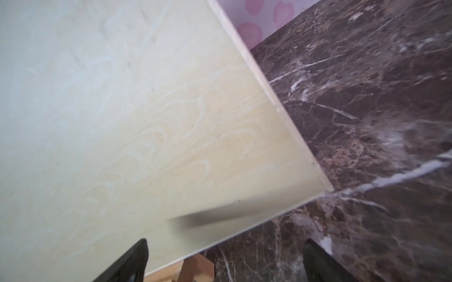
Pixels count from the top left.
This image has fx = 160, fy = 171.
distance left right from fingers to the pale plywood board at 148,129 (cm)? 4.2 cm to the left
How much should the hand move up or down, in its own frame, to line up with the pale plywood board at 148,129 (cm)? 5.5 cm up
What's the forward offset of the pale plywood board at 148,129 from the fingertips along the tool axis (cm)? 1.6 cm
